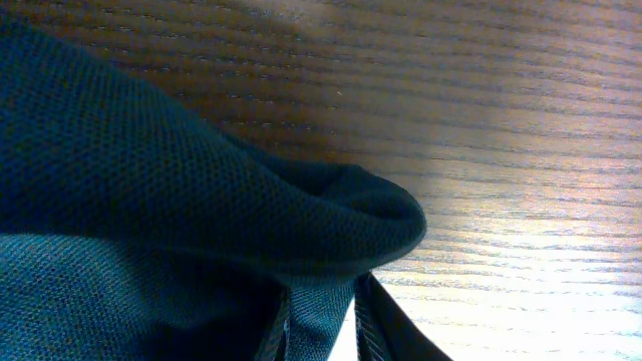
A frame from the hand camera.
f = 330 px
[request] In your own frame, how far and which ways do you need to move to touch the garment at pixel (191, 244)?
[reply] Should be 25 mm left, 32 mm up and 18 mm back.
